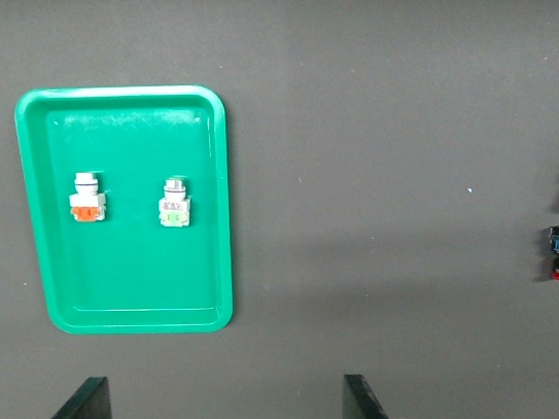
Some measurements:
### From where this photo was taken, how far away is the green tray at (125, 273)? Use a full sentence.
The green tray at (125, 273) sits 577 millimeters from the camera.

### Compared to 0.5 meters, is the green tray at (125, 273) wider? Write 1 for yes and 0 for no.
0

